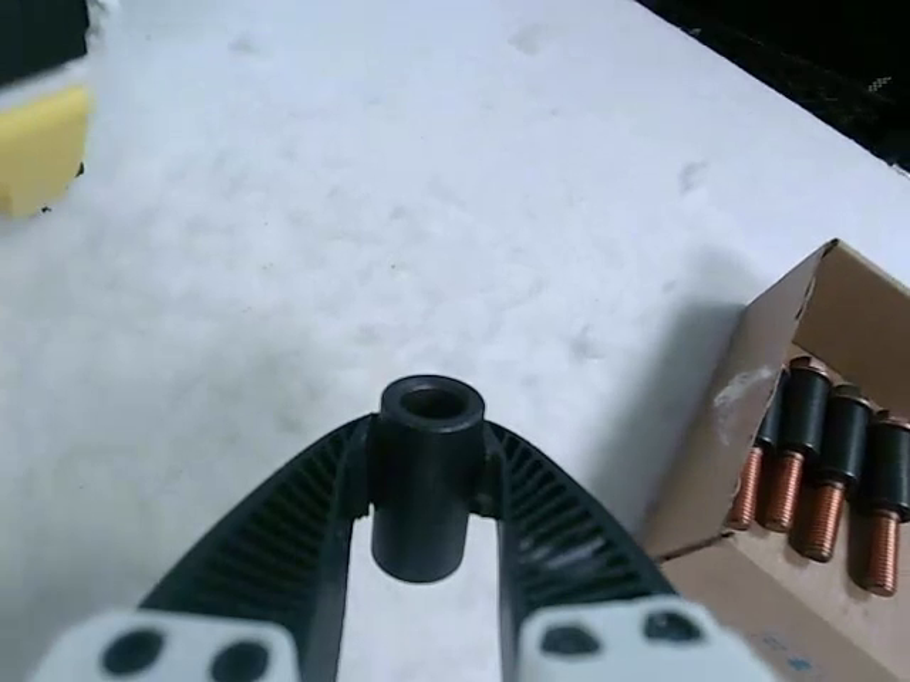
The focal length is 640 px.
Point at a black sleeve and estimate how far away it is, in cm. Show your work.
Pixel: (424, 476)
Edges: (425, 375), (432, 581)
Apparent size = √((432 - 425)² + (581 - 375)²) = 206 px
Real size ≈ 4.0 cm
Distance = focal length × real size / apparent size = 640 × 4.0 / 206 = 12.4 cm
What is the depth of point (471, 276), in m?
0.252
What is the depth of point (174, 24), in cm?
27.9
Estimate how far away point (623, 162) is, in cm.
31.3
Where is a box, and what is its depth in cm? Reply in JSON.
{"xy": [740, 428], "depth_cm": 20.0}
